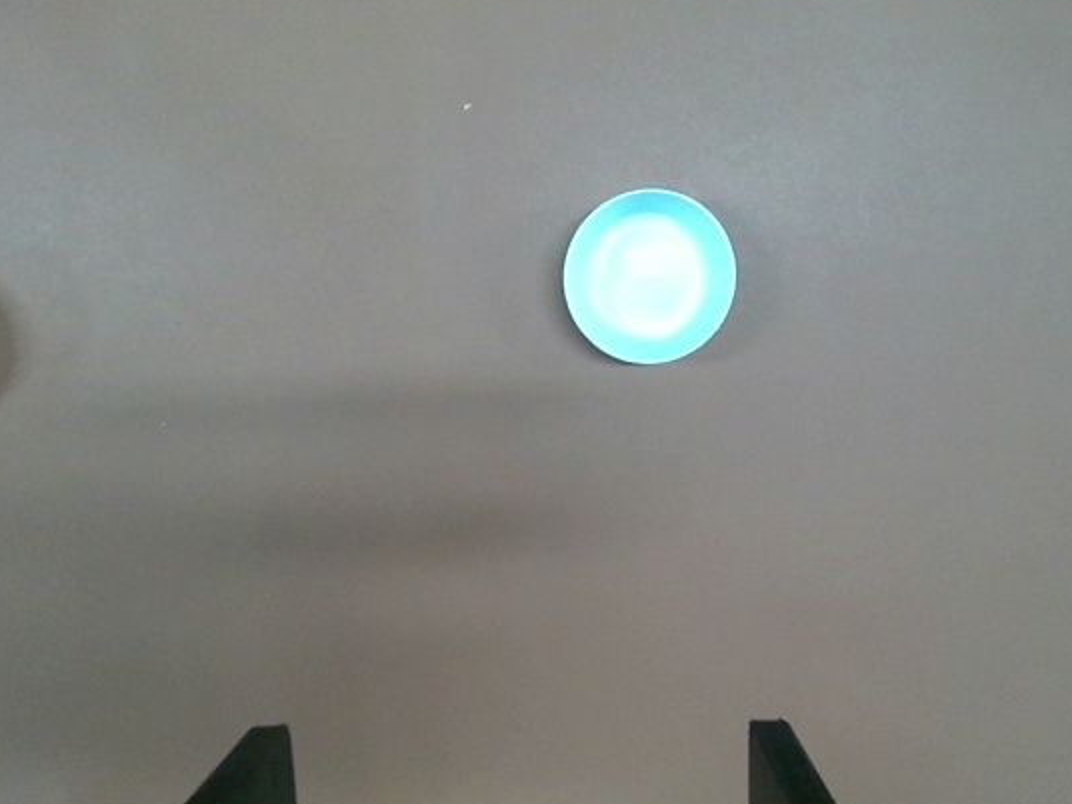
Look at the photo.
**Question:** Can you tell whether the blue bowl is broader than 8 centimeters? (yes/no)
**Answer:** yes

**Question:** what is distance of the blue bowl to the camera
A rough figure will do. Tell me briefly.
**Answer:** The blue bowl sits 57 centimeters from the camera.

